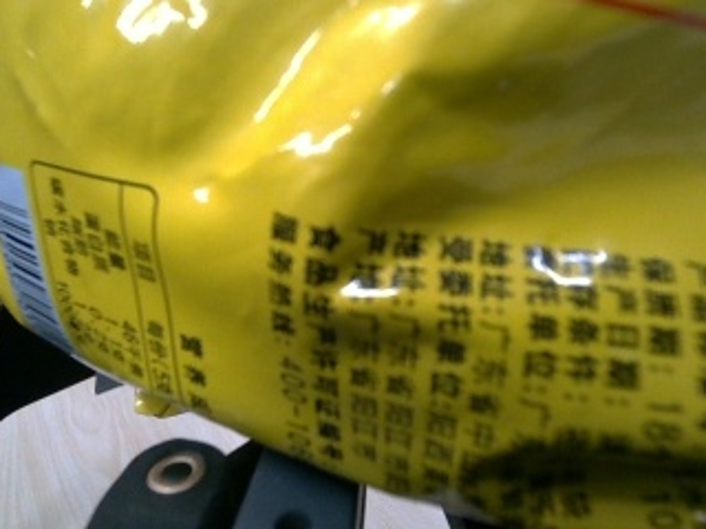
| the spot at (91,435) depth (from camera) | 31.4cm. |
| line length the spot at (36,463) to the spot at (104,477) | 6.1cm. |
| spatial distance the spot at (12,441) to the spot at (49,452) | 4.2cm. |
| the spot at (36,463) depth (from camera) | 29.5cm. |
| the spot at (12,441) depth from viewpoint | 32.1cm. |
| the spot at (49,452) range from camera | 30.4cm. |
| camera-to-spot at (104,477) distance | 27.3cm. |
